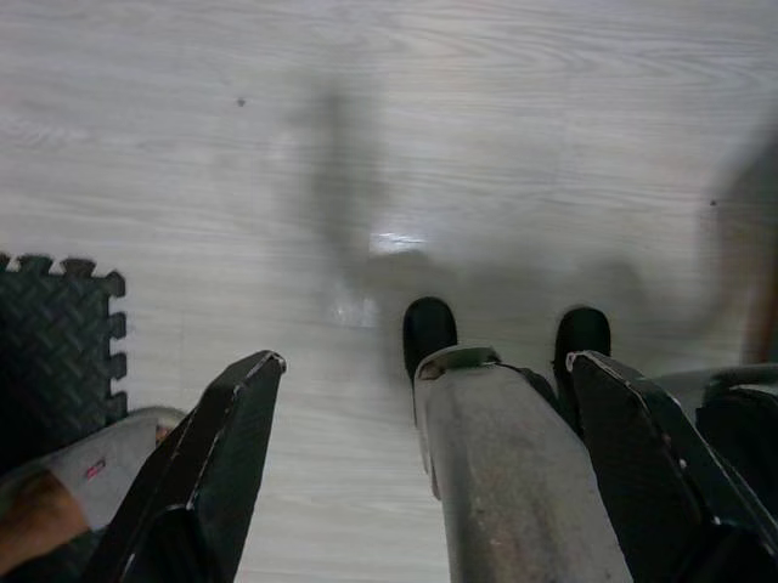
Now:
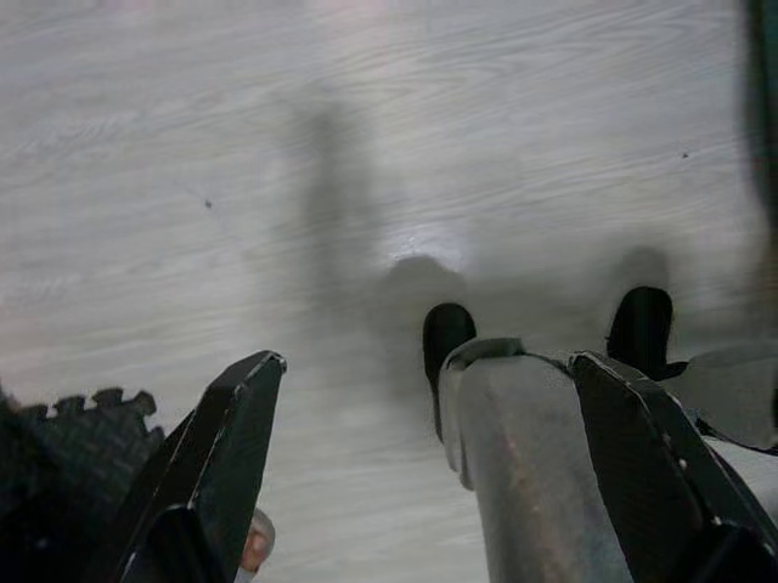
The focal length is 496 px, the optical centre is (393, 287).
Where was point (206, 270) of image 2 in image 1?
[218, 168]
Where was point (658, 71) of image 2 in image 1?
[715, 113]
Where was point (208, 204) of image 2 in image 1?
[240, 102]
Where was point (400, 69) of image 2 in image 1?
[474, 30]
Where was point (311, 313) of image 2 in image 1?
[312, 245]
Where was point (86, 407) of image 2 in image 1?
[52, 271]
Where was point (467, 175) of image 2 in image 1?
[505, 156]
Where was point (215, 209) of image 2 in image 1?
[246, 109]
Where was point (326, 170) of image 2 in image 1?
[370, 106]
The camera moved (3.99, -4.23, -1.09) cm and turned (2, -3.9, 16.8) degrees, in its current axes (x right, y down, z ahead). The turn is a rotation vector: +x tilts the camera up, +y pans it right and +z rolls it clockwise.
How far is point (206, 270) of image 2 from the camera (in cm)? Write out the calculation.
Same point in image 1: (218, 168)
Lens distortion: small
Without the rotation = (218, 168) rotated by (-2, 3.9, -16.8) degrees = (232, 237)
Disparity in y = 237 − 270 = -33 px
Pixels from centre = 237 − 287 = -50 px
Depth = (focal length × move down − pixels from centre × move ahead) ÷ disparity = (496 × (-4.23) − (-50) × (-1.09)) ÷ (-33) = (-2098.08 − 54.5) ÷ (-33) = -2152.58 ÷ (-33) = 65.2 cm
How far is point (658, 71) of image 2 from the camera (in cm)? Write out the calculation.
Same point in image 1: (715, 113)
Lens distortion: small
Without the rotation = (715, 113) rotated by (-2, 3.9, -16.8) degrees = (695, 32)
Disparity in y = 32 − 71 = -39 px
Pixels from centre = 32 − 287 = -255 px
Depth = (focal length × move down − pixels from centre × move ahead) ÷ disparity = (496 × (-4.23) − (-255) × (-1.09)) ÷ (-39) = (-2098.08 − 277.95) ÷ (-39) = -2376.03 ÷ (-39) = 60.9 cm
